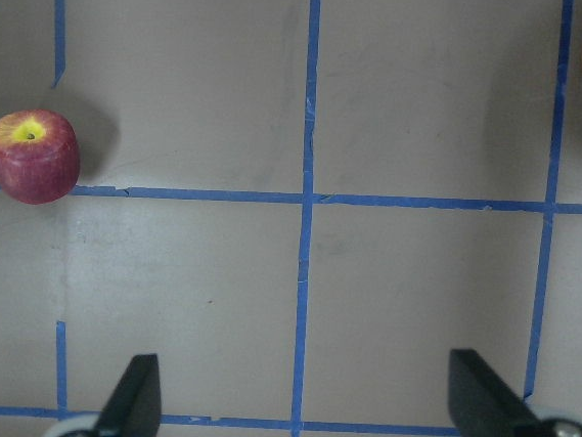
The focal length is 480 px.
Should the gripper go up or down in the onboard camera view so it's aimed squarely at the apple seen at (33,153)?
Up.
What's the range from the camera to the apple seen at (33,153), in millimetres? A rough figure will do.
406 millimetres.
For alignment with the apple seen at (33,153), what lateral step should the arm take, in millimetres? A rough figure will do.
Left: 211 millimetres.
